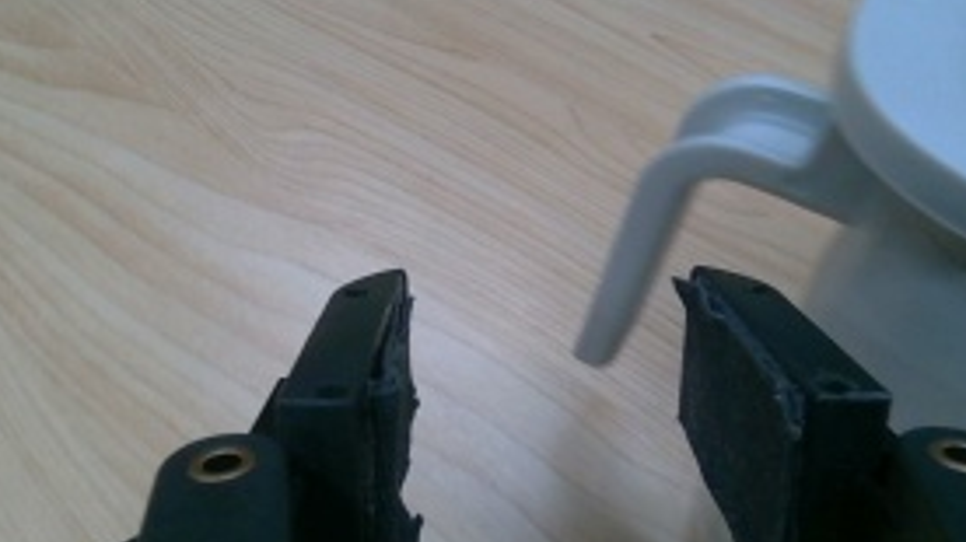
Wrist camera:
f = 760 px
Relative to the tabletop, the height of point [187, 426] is 0 millimeters.
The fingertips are 76 millimeters off the tabletop.
